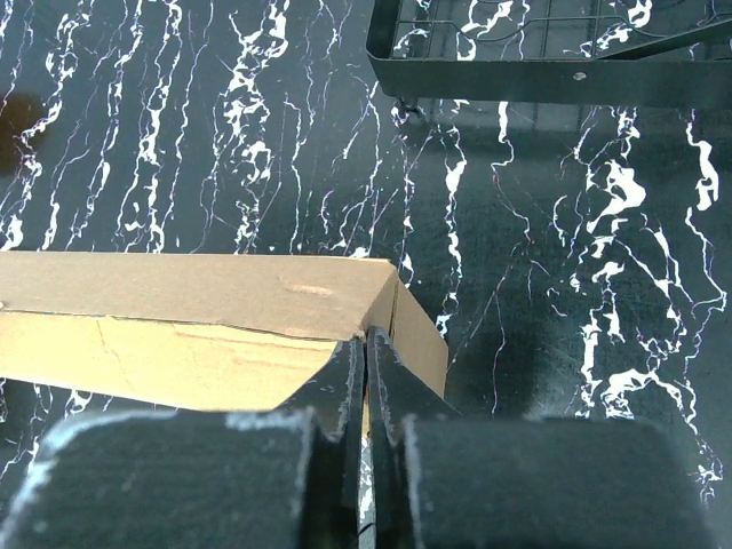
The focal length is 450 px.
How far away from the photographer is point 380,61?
1.072ft

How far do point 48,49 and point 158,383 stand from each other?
57.6cm

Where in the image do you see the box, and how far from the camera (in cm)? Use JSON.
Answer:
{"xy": [195, 297], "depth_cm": 17.1}

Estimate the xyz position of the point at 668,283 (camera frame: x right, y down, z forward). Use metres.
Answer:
(0.206, 0.002, 0.307)

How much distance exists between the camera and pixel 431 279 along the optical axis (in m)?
0.353

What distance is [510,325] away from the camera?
330 millimetres

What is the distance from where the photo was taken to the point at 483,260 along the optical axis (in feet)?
1.133

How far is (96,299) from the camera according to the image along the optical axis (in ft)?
0.606

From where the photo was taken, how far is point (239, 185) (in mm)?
423

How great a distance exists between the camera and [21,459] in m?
0.427

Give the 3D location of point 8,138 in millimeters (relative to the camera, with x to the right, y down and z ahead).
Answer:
(-433, -168, 530)

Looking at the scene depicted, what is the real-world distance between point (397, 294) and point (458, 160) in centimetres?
22.6

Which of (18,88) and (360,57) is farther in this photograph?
(18,88)

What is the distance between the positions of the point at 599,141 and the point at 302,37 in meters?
0.295

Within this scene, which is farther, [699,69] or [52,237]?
[52,237]

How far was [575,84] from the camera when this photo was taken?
30.7cm

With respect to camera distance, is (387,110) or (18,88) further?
(18,88)

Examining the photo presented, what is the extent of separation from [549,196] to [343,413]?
31.2 centimetres
